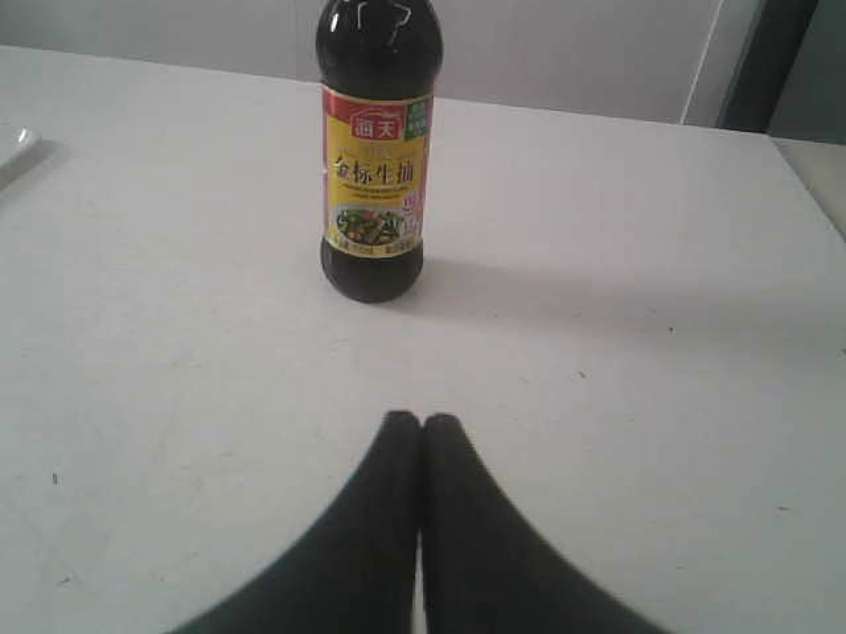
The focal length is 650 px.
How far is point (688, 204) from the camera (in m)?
0.539
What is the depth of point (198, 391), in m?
0.339
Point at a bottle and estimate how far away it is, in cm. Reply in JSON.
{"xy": [380, 46], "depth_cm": 31.1}
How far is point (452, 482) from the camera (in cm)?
9.0
